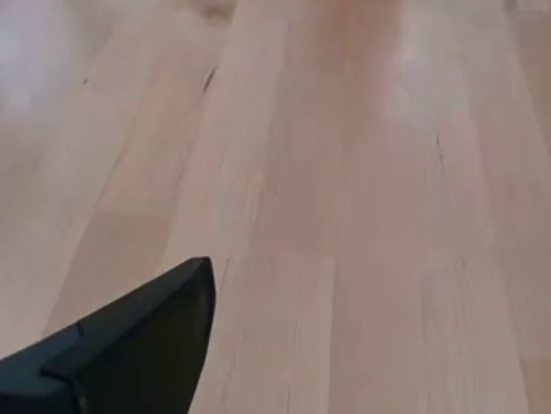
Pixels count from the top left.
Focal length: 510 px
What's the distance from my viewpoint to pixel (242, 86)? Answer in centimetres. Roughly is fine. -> That's 36 centimetres.
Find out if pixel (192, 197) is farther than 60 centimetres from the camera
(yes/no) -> No.
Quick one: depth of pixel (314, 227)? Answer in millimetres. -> About 285 millimetres from the camera.
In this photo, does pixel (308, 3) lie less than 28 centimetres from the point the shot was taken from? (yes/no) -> No.
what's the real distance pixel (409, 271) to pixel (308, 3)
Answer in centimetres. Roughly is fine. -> That's roughly 27 centimetres.
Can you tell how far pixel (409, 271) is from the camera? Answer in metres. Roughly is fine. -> About 0.26 metres.
